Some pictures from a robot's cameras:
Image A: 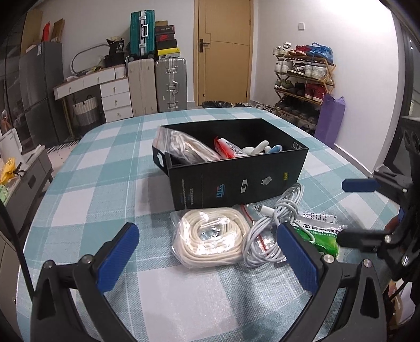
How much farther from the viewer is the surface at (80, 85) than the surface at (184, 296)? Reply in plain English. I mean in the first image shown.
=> That's about 109.8cm.
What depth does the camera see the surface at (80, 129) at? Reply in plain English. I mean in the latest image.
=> Approximately 148.7cm.
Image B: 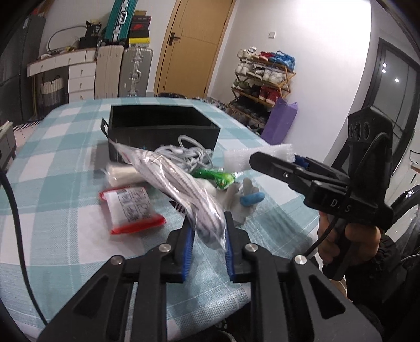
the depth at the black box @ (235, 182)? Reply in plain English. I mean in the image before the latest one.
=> That's 17.4cm.
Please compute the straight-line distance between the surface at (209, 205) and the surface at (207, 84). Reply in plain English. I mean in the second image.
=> Approximately 281.8cm.
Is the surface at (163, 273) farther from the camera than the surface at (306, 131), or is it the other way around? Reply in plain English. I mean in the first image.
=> Probably the surface at (306, 131).
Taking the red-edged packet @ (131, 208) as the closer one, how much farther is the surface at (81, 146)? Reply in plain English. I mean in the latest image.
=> Around 8.5cm deeper.
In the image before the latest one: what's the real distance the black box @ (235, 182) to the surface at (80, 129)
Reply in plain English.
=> I get 213.3cm.
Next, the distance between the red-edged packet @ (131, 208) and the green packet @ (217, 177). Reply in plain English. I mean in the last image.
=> Best guess: 11.6cm.
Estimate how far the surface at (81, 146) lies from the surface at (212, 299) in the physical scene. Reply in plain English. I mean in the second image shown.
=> Roughly 32.7cm.
